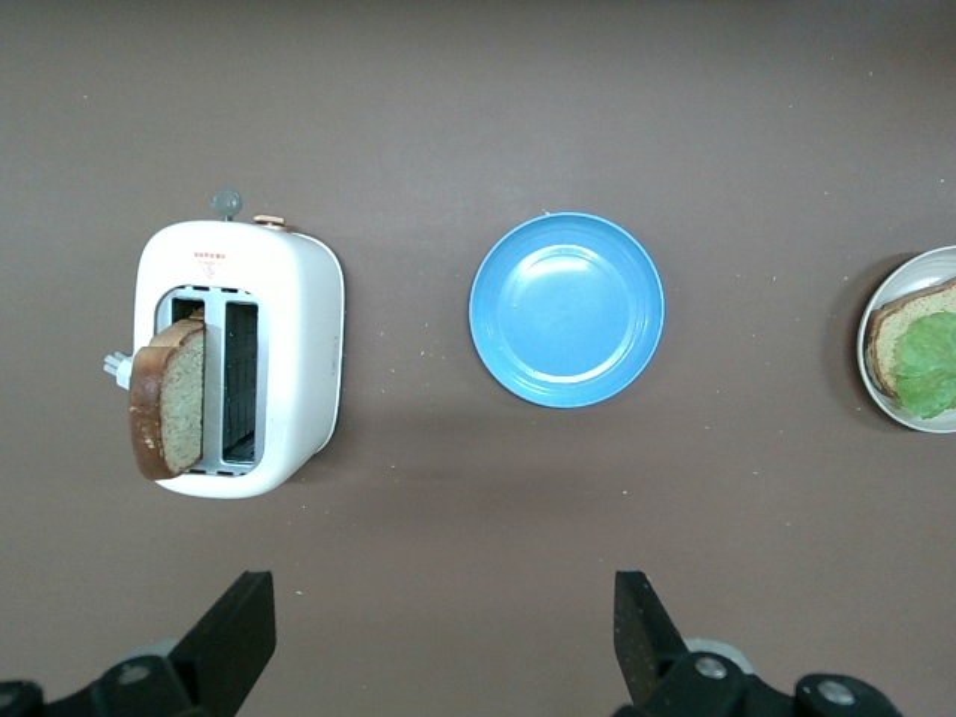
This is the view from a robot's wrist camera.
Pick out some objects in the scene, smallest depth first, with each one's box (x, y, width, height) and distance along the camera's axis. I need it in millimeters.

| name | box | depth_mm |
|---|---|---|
| bread slice | [128, 314, 77, 165] | 389 |
| white toaster | [105, 212, 239, 287] | 445 |
| green lettuce leaf | [896, 312, 60, 106] | 586 |
| bread slice | [865, 278, 91, 121] | 597 |
| white plate | [857, 246, 99, 187] | 604 |
| blue plate | [469, 212, 196, 196] | 605 |

